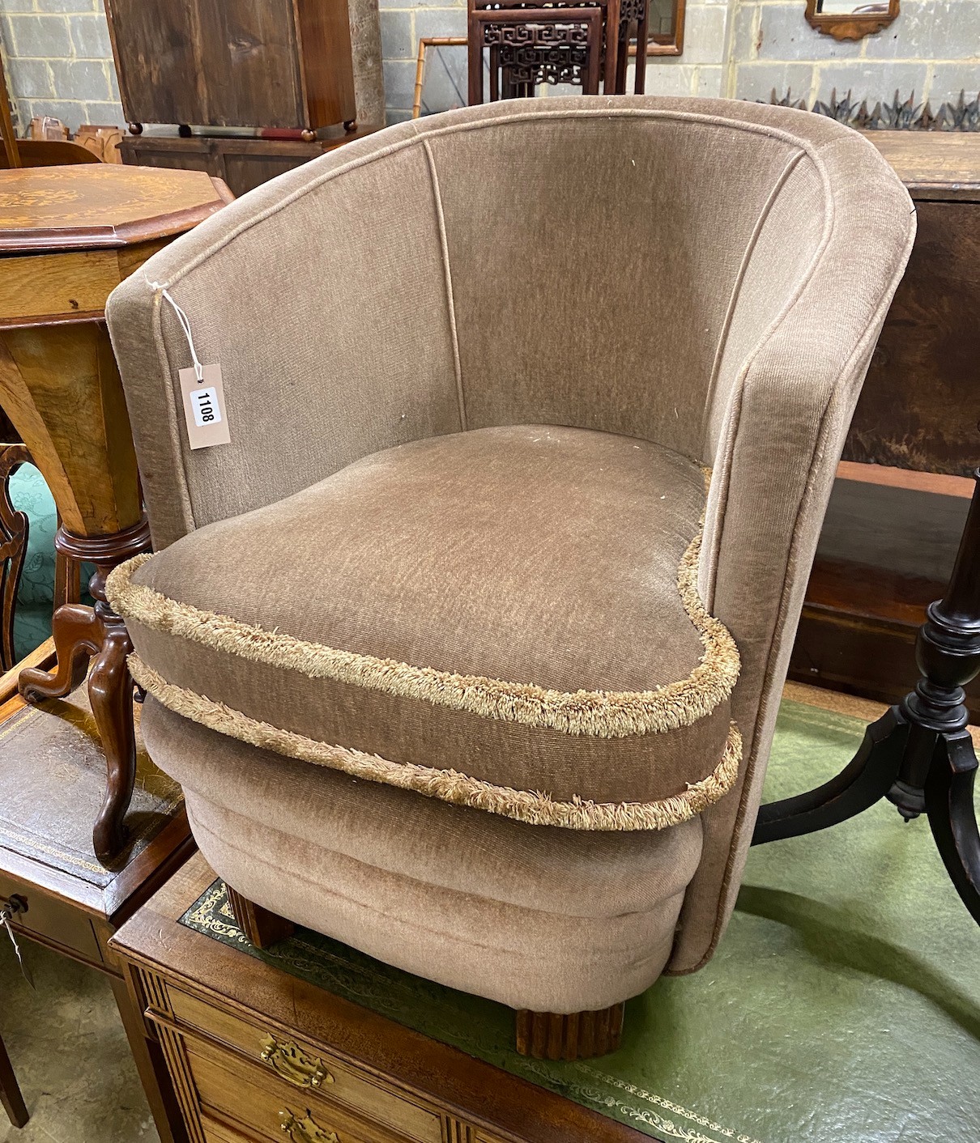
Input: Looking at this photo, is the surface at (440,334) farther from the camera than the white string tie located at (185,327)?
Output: yes
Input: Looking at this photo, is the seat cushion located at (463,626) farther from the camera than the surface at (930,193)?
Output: no
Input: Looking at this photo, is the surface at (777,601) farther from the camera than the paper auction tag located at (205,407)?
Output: no
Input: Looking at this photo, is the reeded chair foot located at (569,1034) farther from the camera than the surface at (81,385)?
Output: no
